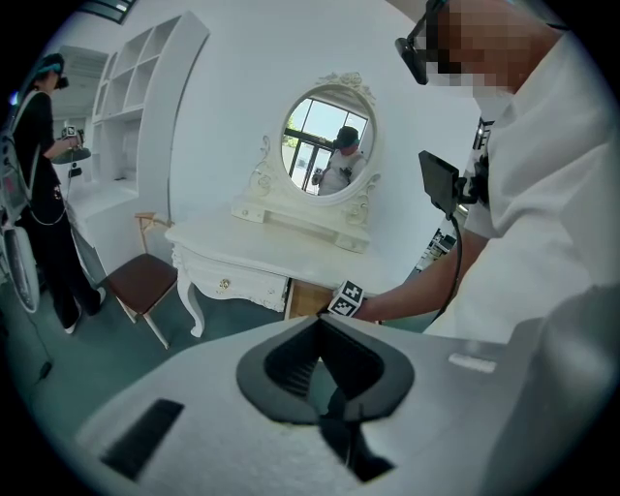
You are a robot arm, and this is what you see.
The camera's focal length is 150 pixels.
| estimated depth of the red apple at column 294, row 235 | No red apple in view. |
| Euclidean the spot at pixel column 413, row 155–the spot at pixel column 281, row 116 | 0.717 metres. |
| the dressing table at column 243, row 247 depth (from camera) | 0.505 metres. |
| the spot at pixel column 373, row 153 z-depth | 0.642 metres. |
